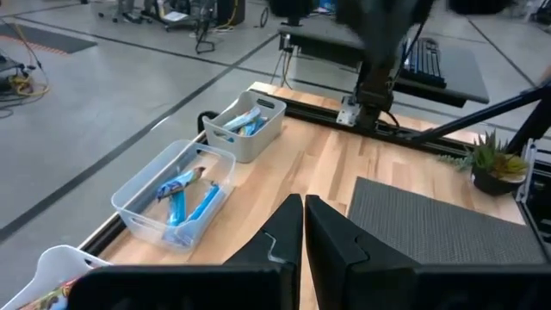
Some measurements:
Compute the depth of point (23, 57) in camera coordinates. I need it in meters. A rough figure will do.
Roughly 2.6 meters from the viewpoint.
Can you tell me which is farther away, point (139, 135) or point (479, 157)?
My answer is point (139, 135).
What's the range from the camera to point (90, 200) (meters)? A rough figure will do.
Roughly 1.5 meters.
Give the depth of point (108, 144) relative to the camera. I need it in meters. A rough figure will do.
Estimated at 1.8 meters.
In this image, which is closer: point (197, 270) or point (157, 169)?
Looks like point (197, 270).
